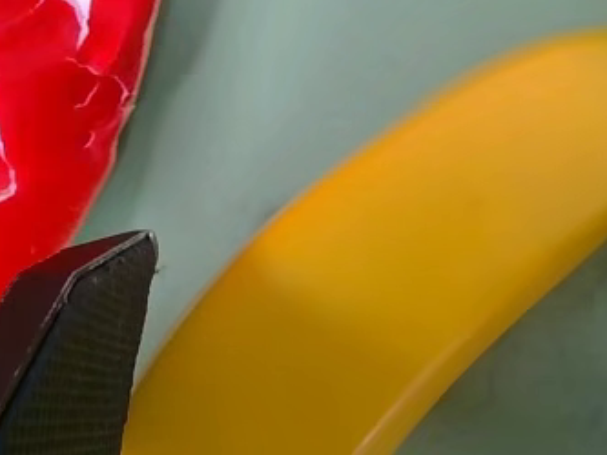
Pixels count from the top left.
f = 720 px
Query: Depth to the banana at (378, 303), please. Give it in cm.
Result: The camera is 9.4cm from the banana at (378, 303).
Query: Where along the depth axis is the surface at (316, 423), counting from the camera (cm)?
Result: Looks like 9.2cm.
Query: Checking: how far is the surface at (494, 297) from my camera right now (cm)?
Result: About 9.3cm from the camera.
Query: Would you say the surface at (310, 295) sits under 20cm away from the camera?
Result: Yes
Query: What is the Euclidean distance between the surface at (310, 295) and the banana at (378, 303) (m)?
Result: 0.009m or so.
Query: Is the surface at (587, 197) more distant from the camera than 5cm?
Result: Yes
